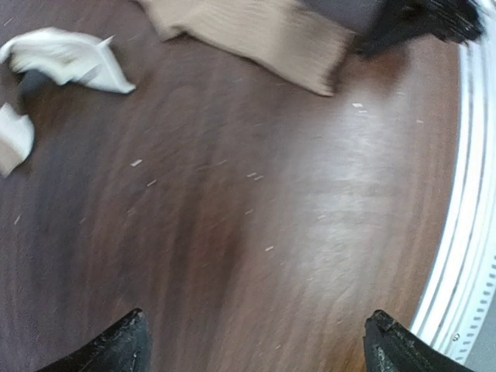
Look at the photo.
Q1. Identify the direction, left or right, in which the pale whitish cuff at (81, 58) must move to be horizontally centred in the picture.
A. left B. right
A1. B

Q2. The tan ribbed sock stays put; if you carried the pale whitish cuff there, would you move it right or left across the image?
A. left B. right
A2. B

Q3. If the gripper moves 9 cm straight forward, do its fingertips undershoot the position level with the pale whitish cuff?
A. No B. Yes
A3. B

